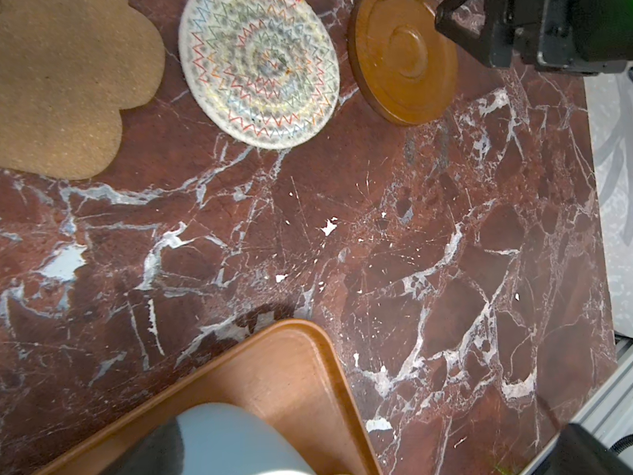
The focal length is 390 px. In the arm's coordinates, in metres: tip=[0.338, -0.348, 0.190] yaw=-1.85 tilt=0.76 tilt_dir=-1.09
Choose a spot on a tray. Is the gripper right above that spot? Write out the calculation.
Tray: at (278, 376)
Spot straight below the gripper: (199, 322)
Gap right in the image ≈ 0.050 m
Gap up in the image ≈ -0.040 m
Image right, in the arm's axes = (cos(yaw), sin(yaw)) = (cos(-1.85), sin(-1.85)) = (-0.276, -0.961)
Image up, in the arm's axes = (-sin(yaw), cos(yaw)) = (0.961, -0.276)
Move = gap right × image right + gap up × image up = 0.050 × (-0.276, -0.961) + (-0.040) × (0.961, -0.276) = (-0.052, -0.037) m
Goal = tip + move = (0.338, -0.348) + (-0.052, -0.037) = (0.286, -0.385) m
Length of the move = √((-0.052)² + (-0.037)²) = 0.064 m
Lined up (within 0.02 m)? 0.064 ≥ 0.02, so no
